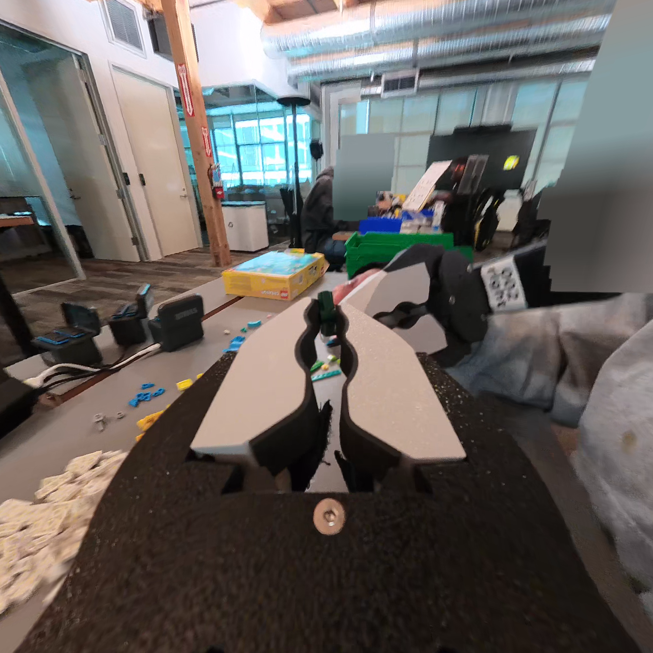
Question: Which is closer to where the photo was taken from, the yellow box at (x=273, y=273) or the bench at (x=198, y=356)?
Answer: Between the bench at (x=198, y=356) and the yellow box at (x=273, y=273), the nearer to the camera turns out to be the bench.

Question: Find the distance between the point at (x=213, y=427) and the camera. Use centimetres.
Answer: Relative to the camera, the point at (x=213, y=427) sits at a depth of 6.9 centimetres.

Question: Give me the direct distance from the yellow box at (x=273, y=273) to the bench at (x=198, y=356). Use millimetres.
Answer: The yellow box at (x=273, y=273) and the bench at (x=198, y=356) are 295 millimetres apart.

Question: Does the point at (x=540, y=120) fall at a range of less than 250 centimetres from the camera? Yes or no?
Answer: No

